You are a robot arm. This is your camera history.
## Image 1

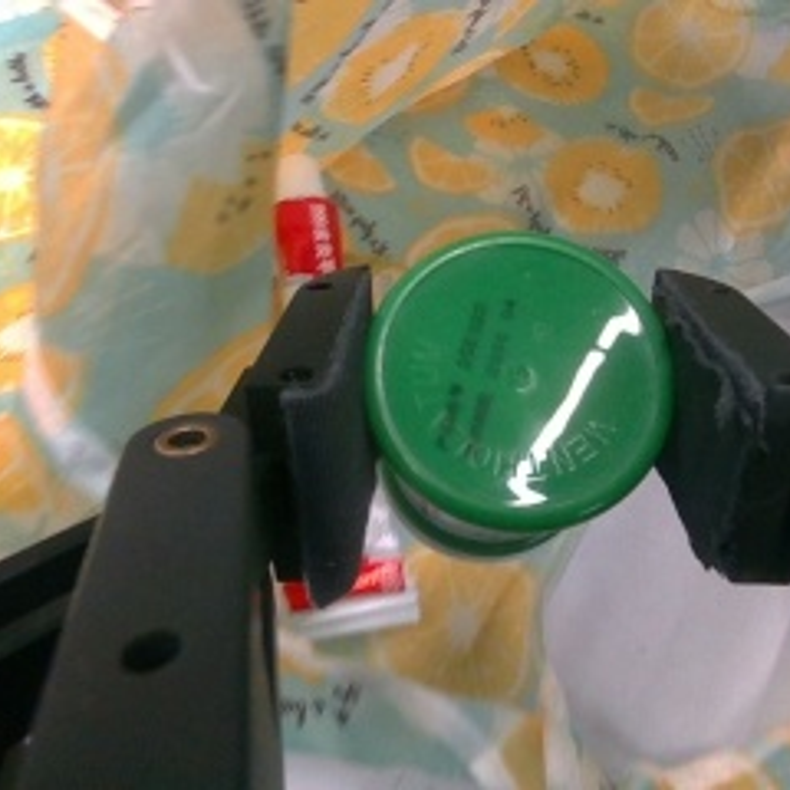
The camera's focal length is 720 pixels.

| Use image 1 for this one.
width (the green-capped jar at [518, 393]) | 4.4 centimetres |
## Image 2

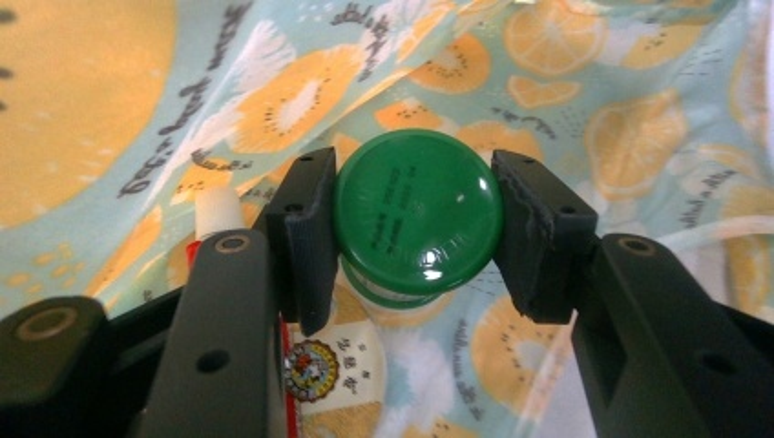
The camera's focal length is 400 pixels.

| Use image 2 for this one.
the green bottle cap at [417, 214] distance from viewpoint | 9.7 centimetres |
